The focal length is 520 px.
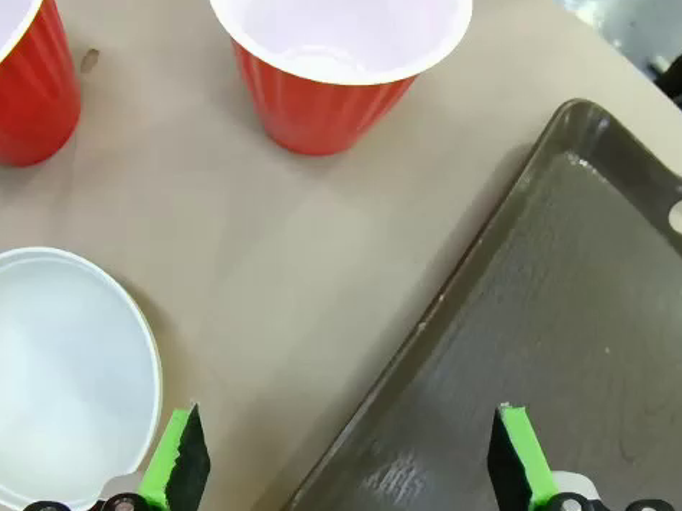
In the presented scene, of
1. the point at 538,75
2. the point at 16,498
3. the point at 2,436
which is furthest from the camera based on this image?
the point at 538,75

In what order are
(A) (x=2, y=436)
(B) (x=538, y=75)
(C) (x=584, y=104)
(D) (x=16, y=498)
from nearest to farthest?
(D) (x=16, y=498), (A) (x=2, y=436), (C) (x=584, y=104), (B) (x=538, y=75)

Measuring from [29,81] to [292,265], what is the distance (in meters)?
0.147

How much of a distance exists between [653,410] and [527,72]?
0.709 feet

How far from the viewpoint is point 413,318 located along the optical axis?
0.832 ft

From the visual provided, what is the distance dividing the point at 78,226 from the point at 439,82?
0.210 metres

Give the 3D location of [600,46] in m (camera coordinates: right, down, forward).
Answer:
(0.177, -0.143, 0.306)

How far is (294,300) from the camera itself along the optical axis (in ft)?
0.815

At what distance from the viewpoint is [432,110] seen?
277 millimetres

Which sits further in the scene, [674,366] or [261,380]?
[674,366]

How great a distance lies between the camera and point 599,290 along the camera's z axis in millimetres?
268

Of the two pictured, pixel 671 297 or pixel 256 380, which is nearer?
pixel 256 380

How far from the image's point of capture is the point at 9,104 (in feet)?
0.565

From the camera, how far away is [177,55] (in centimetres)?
26.6

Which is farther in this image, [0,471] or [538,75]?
[538,75]

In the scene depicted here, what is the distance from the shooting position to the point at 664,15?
1184 mm

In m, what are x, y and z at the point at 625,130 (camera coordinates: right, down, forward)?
(0.161, -0.072, 0.261)

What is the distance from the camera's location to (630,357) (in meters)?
0.263

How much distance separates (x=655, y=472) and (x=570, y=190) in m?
0.176

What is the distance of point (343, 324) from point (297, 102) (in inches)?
4.37

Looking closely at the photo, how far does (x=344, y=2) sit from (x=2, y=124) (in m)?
0.165

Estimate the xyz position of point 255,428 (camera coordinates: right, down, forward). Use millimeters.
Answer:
(-40, 81, 234)

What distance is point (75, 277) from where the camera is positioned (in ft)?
0.678
